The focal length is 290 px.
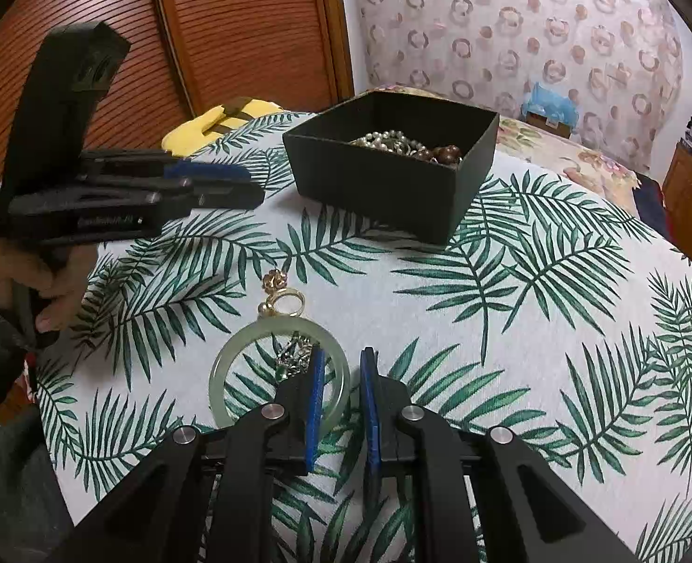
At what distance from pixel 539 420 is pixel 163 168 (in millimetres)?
263

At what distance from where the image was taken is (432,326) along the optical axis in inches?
5.58

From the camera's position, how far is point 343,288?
0.16 meters

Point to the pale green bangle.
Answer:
(230, 366)

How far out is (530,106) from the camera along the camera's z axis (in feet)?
4.21

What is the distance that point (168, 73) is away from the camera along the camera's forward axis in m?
0.58

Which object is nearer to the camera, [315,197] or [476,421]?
[476,421]

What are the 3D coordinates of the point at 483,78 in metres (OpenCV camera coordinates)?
(0.915, -1.342, 1.396)

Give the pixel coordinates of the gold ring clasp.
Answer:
(289,302)

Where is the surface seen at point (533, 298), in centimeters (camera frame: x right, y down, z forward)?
(10.9, 0.9, 14.2)

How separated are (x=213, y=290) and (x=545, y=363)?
0.20 meters

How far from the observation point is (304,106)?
1074mm

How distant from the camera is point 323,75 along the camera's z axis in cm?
106.3

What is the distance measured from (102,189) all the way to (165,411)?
0.390 ft

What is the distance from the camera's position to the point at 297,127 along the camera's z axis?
0.625ft

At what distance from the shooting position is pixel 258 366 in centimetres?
13.9

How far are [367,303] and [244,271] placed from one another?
0.09 metres

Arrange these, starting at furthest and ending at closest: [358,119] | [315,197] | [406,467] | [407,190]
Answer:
[358,119], [315,197], [407,190], [406,467]
